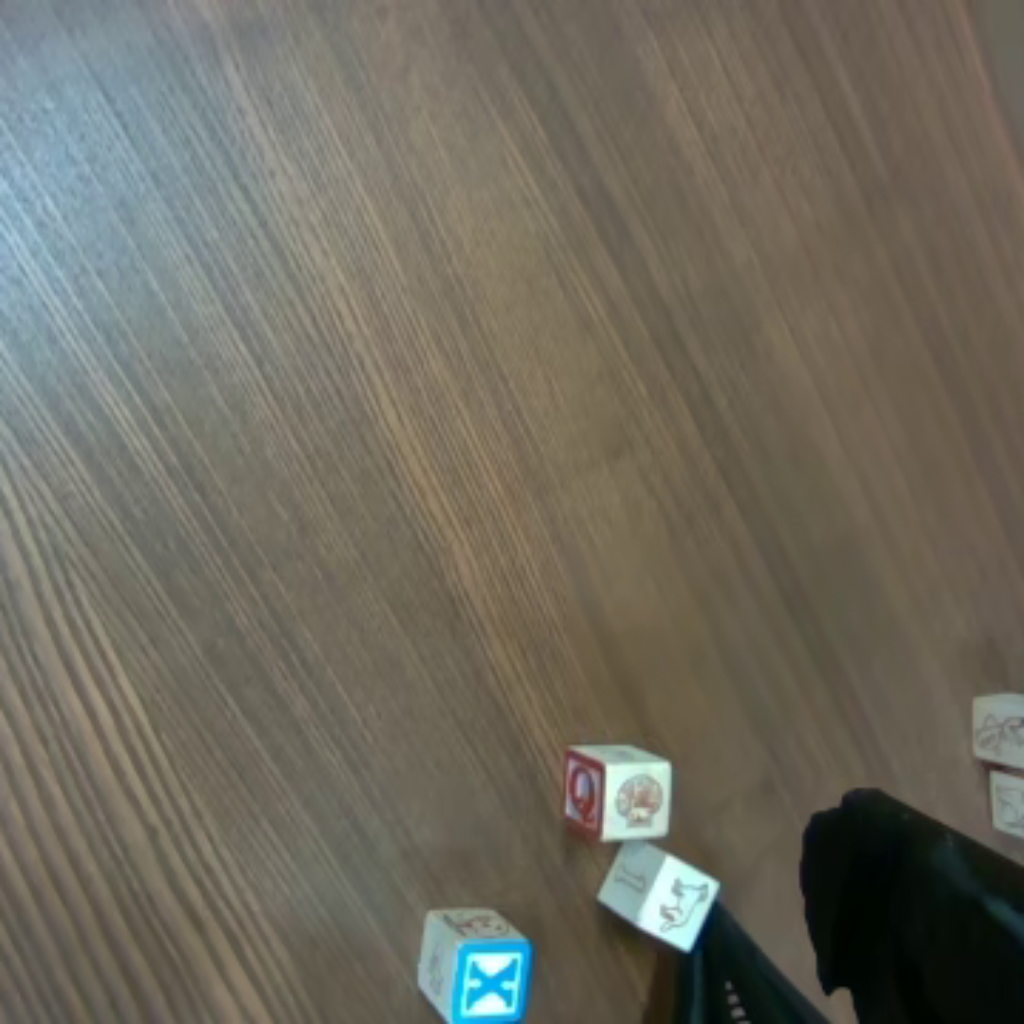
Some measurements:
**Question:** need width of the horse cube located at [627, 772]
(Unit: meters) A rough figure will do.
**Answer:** 0.04m

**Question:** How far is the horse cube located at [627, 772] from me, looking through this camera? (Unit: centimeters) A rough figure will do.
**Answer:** 35cm

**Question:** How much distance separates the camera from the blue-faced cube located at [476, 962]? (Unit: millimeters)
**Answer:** 328mm

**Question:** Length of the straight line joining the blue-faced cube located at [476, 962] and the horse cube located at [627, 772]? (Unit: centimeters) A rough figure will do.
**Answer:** 9cm

